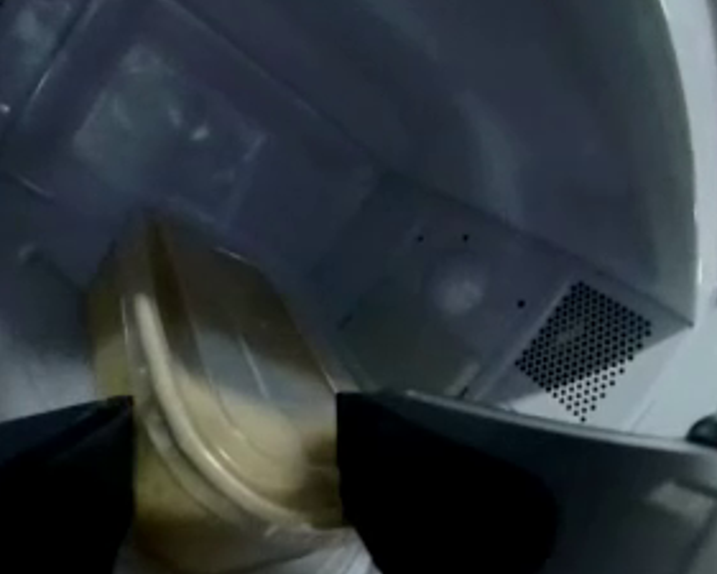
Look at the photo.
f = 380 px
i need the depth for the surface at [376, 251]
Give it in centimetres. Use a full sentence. Measured from the camera, the surface at [376, 251] is 31.5 cm away.
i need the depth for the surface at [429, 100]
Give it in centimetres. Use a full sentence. Measured from the camera, the surface at [429, 100] is 19.7 cm away.
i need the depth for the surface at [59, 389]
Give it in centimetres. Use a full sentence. Measured from the camera, the surface at [59, 389] is 11.7 cm away.
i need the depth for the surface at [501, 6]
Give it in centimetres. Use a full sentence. Measured from the camera, the surface at [501, 6] is 11.6 cm away.
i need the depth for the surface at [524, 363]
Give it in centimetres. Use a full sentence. Measured from the camera, the surface at [524, 363] is 21.7 cm away.
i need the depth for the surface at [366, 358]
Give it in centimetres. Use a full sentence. Measured from the camera, the surface at [366, 358] is 28.2 cm away.
